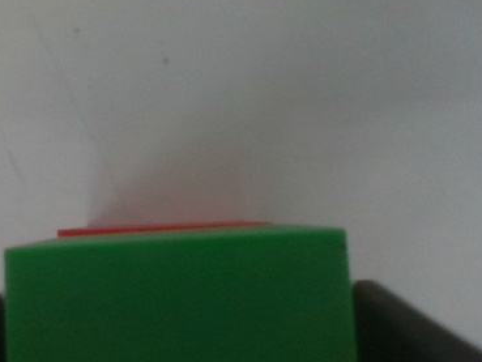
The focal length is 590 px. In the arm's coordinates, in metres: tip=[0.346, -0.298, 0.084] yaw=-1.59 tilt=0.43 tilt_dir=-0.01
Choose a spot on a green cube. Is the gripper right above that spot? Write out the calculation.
Green cube: pixel (178, 322)
Spot straight below the gripper: (185, 324)
Offset right in the image ≈ -0.001 m
Offset up in the image ≈ 0.007 m
Image right, in the arm's axes = (cos(yaw), sin(yaw)) = (cos(-1.59), sin(-1.59)) = (-0.019, -1.000)
Image up, in the arm's axes = (-sin(yaw), cos(yaw)) = (1.000, -0.019)
Move = offset right · image right + offset up · image up = -0.001 · (-0.019, -1.000) + 0.007 · (1.000, -0.019) = (0.007, 0.001) m
New position = tip + move = (0.346, -0.298) + (0.007, 0.001) = (0.353, -0.297) m
Distance to move = √(0.007² + 0.001²) = 0.007 m
Lined up (within 0.02 m)? 0.007 < 0.02, so yes
